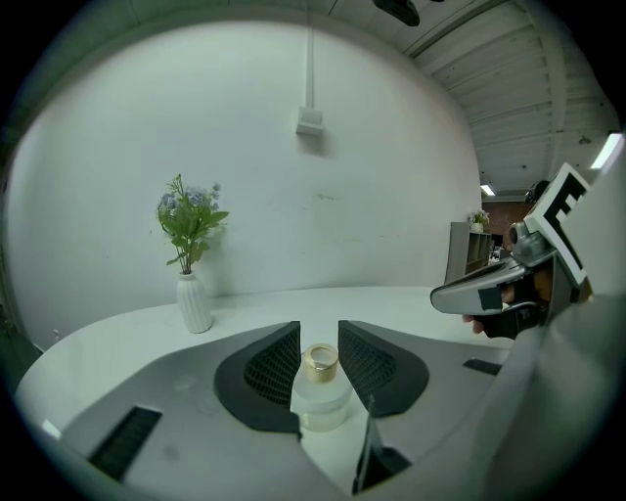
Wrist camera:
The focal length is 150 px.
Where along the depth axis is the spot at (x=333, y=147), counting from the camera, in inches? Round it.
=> Approximately 18 in.
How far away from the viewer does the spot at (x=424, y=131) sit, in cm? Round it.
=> It's roughly 61 cm from the lens.
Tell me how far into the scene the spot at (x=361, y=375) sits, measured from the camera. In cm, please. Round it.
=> Estimated at 7 cm.
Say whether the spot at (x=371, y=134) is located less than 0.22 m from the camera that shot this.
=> no
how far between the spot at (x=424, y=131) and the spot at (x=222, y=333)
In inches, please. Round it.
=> My estimate is 49 in.
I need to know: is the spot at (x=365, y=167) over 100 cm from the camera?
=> no
